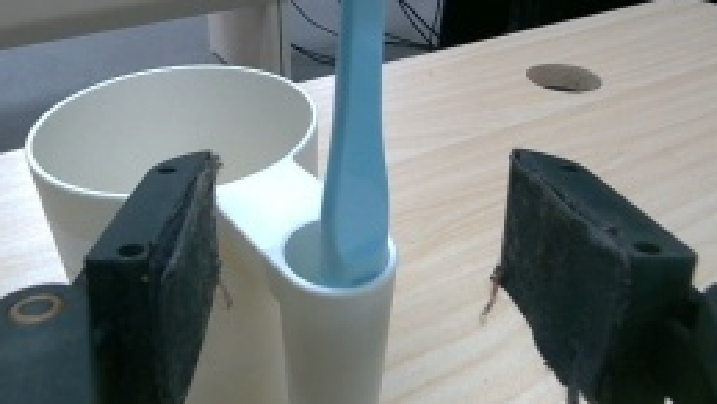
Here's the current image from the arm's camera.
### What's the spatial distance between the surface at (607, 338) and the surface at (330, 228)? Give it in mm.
approximately 44 millimeters

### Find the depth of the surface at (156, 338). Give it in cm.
approximately 7.1 centimeters

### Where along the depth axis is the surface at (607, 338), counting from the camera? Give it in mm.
approximately 78 millimeters

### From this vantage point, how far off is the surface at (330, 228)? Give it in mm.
approximately 101 millimeters

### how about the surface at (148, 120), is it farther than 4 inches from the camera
yes

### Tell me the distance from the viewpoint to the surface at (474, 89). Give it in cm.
approximately 40.3 centimeters

